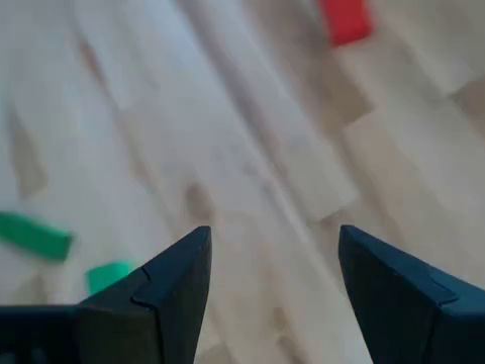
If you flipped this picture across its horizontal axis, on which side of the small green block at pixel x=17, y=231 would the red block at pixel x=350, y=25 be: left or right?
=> right
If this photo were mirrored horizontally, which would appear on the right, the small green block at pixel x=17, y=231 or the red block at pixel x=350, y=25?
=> the small green block
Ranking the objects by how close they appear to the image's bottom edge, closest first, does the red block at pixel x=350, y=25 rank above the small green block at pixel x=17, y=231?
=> no
